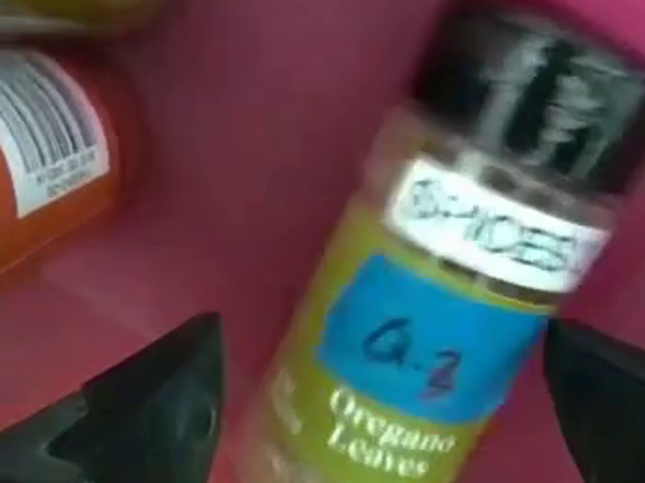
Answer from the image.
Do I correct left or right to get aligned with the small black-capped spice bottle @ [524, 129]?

right

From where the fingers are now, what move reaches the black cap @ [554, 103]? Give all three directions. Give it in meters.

right: 0.022m, up: 0.043m, back: 0.005m

